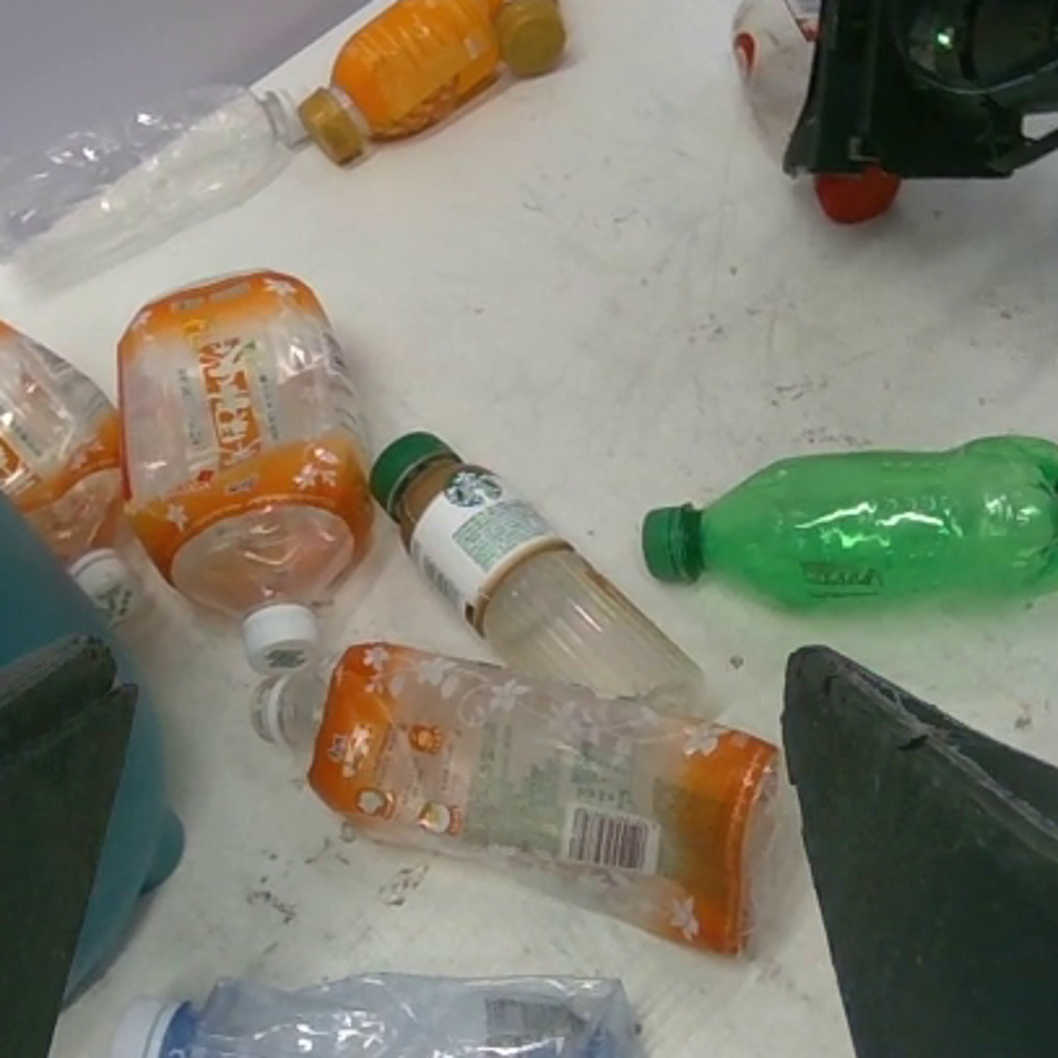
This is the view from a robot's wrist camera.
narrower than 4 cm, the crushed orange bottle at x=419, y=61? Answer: No.
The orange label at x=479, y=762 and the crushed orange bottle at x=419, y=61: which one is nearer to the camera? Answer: The orange label.
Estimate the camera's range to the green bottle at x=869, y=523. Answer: 42.1 cm.
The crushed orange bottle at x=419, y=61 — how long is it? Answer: 12.1 cm.
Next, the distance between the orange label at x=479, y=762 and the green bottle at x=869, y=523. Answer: 17.0 cm.
